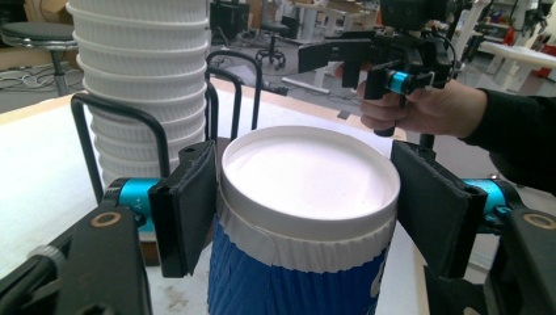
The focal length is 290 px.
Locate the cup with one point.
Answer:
[308,190]

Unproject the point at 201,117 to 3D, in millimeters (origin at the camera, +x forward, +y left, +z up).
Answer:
(209, 56, 29)

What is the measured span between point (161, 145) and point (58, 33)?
1444 mm

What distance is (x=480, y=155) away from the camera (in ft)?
7.000

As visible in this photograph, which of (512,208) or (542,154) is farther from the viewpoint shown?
(542,154)

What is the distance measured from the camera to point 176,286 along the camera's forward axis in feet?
0.700

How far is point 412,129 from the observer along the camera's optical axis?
330mm

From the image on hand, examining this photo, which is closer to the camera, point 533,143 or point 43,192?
point 43,192

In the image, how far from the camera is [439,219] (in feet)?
0.245

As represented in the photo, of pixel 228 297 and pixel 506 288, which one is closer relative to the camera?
pixel 506 288

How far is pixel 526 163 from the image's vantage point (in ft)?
1.104

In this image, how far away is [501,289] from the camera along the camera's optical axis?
0.216 ft

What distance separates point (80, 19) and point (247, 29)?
4293 millimetres

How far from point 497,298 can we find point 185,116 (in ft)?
0.587

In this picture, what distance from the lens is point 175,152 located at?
0.196 meters

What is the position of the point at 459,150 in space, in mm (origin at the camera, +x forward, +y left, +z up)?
(2177, -1396, 55)

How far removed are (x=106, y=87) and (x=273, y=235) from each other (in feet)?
0.483

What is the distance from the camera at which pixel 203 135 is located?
0.738ft
